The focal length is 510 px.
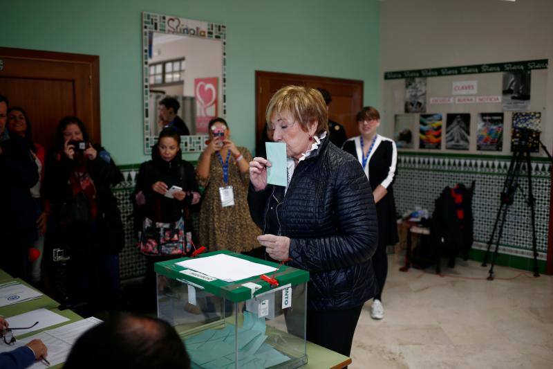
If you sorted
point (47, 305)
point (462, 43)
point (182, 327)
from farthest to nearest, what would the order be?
point (462, 43)
point (47, 305)
point (182, 327)

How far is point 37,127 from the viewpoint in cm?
396

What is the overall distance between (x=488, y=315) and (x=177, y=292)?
3.53 m

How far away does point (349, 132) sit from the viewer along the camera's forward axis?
6.61 m

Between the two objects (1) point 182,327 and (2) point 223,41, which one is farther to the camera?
(2) point 223,41

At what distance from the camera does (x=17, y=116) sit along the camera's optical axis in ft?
11.8

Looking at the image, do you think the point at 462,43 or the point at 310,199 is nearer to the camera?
the point at 310,199

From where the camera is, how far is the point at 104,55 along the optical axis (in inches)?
167

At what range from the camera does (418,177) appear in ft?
21.6

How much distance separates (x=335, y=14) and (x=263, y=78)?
148cm

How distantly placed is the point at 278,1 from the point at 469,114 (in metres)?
2.62

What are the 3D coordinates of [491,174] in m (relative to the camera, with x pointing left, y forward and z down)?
(-2.51, 5.90, -0.11)

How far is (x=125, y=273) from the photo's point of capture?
4500 millimetres

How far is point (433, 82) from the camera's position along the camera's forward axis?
6.35m

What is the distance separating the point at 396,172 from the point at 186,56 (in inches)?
87.5

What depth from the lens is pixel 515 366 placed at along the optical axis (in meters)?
3.45

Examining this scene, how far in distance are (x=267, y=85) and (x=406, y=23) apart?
7.49 feet

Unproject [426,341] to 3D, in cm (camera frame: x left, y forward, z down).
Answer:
(-114, 387, 120)

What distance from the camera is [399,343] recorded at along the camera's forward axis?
3854mm

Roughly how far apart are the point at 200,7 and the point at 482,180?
3.74 meters

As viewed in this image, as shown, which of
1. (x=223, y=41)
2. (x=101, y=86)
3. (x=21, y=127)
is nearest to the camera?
(x=21, y=127)

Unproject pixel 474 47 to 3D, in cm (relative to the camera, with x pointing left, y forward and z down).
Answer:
(-233, 596, -161)
